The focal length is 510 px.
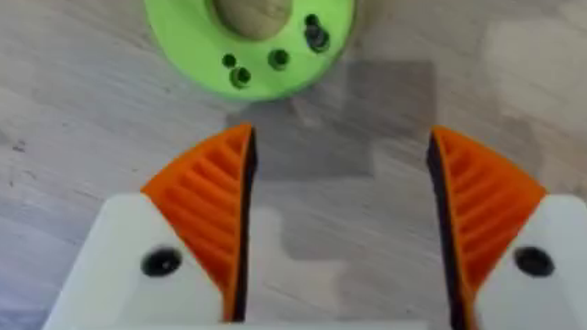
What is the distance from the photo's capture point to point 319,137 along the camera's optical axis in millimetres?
251

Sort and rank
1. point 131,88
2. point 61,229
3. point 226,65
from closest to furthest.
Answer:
point 226,65, point 131,88, point 61,229

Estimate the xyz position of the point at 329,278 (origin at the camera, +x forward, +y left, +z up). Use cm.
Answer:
(27.5, -1.9, -6.0)

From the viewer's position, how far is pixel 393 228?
10.35 inches

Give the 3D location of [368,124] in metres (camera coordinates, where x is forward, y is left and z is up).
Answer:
(0.247, -0.037, 0.020)

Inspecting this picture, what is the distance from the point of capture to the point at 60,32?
24.6 centimetres

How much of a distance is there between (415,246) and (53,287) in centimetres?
19.7

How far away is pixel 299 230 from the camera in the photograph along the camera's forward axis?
0.878ft

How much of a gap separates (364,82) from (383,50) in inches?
0.69

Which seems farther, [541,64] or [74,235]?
[74,235]

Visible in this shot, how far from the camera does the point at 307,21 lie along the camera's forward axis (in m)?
0.217

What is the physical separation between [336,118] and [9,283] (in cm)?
20.1

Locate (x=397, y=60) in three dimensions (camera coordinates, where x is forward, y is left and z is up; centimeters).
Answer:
(23.6, -4.9, 4.9)

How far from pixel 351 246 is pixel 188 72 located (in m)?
0.120

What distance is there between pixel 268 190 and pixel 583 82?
0.531ft

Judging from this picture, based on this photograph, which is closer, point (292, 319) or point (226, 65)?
point (226, 65)

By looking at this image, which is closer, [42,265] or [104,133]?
[104,133]

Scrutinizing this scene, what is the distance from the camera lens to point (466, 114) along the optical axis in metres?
0.241

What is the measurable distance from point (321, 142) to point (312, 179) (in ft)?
0.066

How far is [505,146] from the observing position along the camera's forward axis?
24.5 centimetres

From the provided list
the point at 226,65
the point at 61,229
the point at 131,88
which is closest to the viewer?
the point at 226,65

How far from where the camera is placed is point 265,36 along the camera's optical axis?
0.237 metres

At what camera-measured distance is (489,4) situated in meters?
0.224
